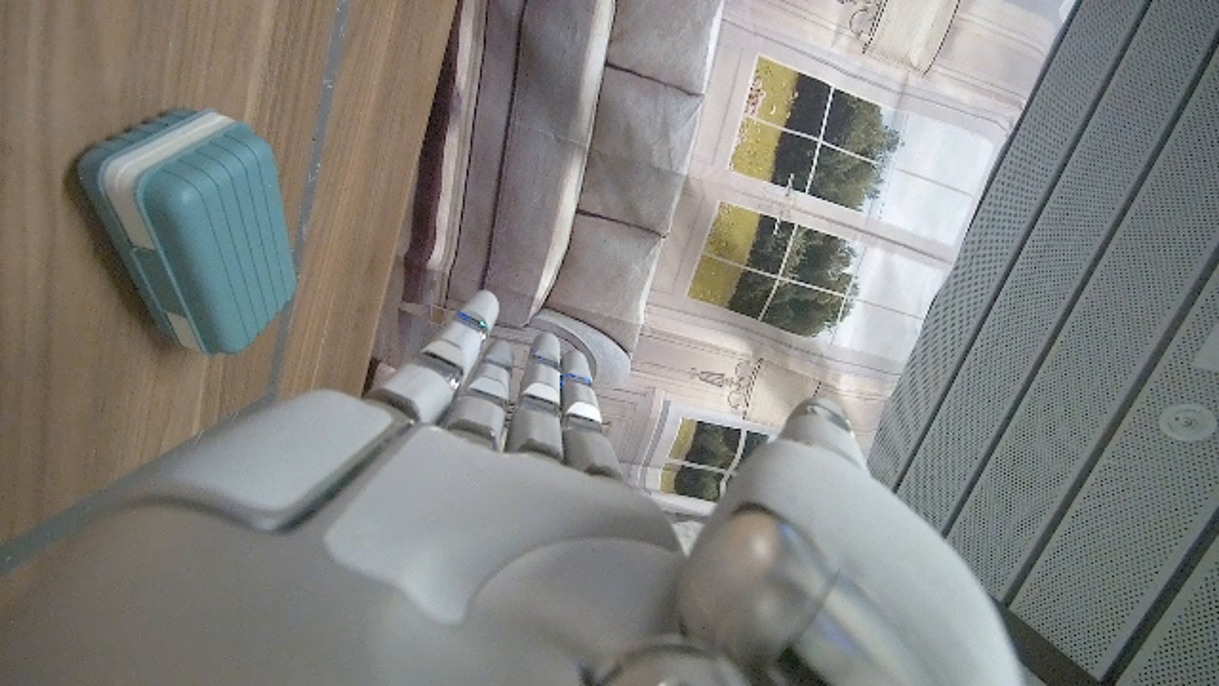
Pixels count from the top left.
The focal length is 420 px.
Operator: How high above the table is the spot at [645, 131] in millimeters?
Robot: It's 289 millimetres up.
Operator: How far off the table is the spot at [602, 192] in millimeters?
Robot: Its height is 260 millimetres.
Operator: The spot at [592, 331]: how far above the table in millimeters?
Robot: Its height is 314 millimetres.
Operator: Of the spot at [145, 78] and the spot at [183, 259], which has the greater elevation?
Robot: It's the spot at [183, 259].
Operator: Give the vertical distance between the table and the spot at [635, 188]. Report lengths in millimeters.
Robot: Its height is 305 millimetres.
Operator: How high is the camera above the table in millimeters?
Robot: The camera is at 219 millimetres.
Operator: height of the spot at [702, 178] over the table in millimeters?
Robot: It's 390 millimetres up.
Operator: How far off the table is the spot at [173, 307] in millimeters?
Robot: It's 26 millimetres up.
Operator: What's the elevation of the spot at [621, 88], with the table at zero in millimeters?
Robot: Its height is 239 millimetres.
